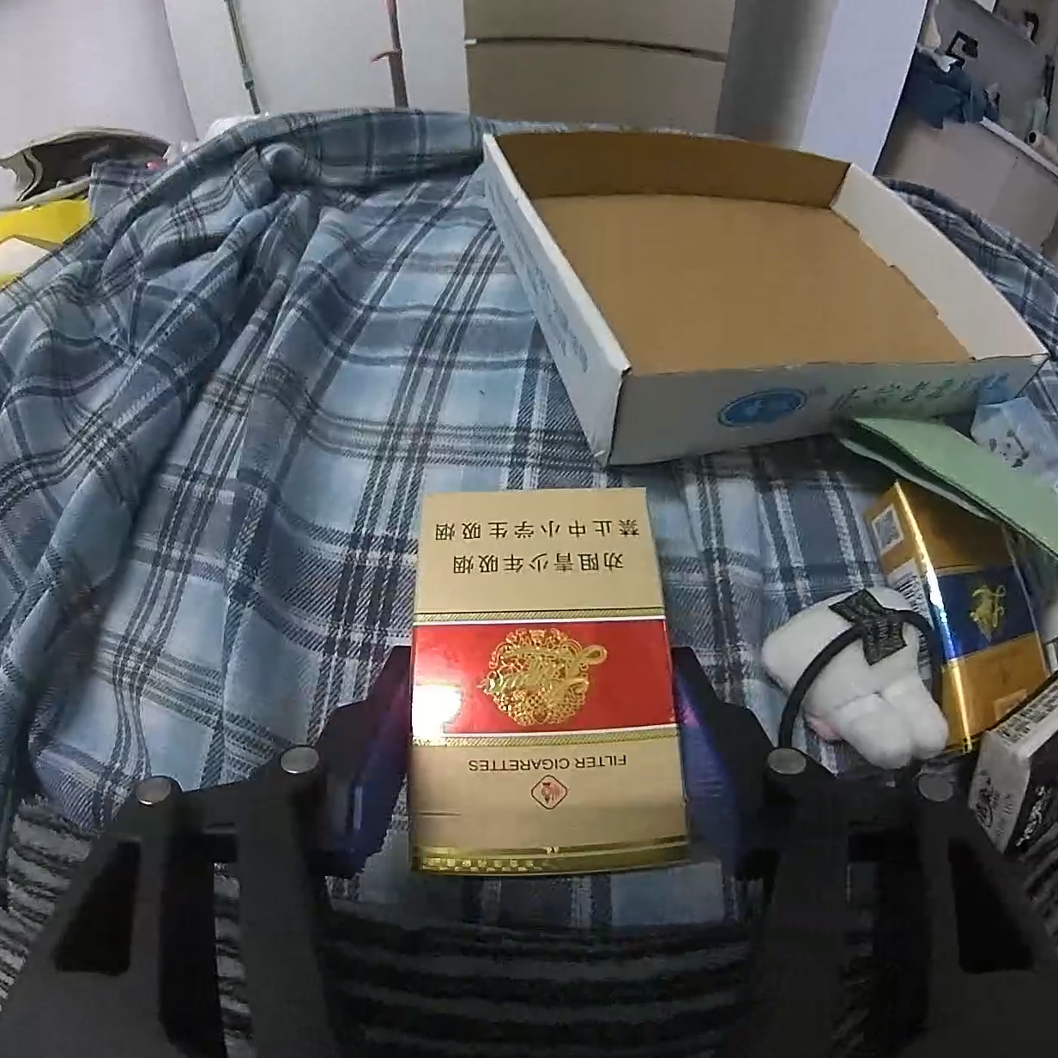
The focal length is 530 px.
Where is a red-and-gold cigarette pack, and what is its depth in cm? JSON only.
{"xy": [545, 758], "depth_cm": 9.6}
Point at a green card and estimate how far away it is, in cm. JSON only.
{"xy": [927, 451], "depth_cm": 13.0}
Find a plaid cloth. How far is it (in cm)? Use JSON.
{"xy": [140, 498], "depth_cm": 14.3}
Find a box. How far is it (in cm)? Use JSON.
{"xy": [716, 293], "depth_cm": 20.2}
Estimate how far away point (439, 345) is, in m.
0.185
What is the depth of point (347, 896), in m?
0.093
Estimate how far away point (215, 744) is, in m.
0.107
